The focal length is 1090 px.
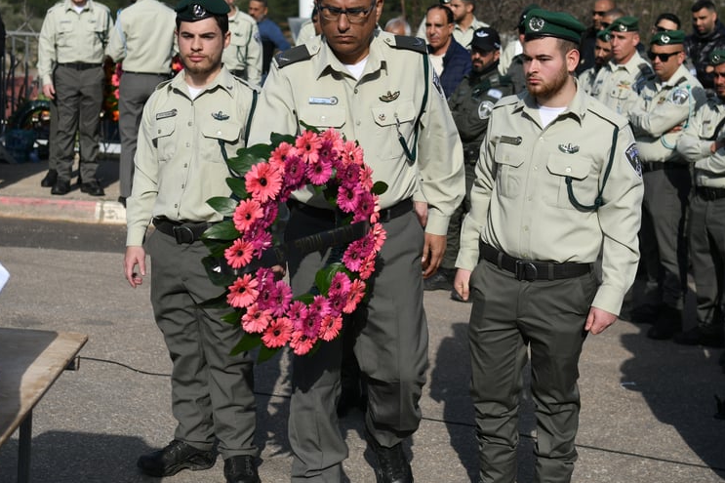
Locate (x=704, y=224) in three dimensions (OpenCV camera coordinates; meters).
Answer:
(2.40, -0.12, 7.56)

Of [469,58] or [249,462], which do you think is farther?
[469,58]

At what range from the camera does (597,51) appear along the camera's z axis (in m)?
10.1

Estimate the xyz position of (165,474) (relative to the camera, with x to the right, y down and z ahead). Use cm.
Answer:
(-93, 110, 521)

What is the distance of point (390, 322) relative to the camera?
15.7ft

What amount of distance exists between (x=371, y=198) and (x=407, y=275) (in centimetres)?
51

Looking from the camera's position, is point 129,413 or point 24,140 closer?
point 129,413

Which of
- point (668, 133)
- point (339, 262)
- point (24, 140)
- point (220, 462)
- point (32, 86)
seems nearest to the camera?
point (339, 262)

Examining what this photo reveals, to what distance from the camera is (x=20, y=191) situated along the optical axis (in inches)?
465

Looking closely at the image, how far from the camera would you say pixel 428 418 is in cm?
620

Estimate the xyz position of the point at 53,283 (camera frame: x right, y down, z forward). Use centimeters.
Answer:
(-247, 33, 875)

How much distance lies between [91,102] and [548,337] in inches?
315

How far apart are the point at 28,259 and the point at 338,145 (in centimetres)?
599

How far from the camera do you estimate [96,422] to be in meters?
5.81

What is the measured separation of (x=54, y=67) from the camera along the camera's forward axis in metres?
11.4

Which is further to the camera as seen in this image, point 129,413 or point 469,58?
point 469,58

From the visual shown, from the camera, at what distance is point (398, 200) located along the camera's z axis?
4811mm

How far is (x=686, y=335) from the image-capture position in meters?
7.79

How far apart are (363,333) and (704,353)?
11.9ft

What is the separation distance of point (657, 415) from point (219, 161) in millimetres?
3026

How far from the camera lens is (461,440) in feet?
19.3

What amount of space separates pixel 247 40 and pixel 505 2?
11.4m

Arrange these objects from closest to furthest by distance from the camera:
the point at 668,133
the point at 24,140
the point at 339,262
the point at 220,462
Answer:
the point at 339,262 < the point at 220,462 < the point at 668,133 < the point at 24,140
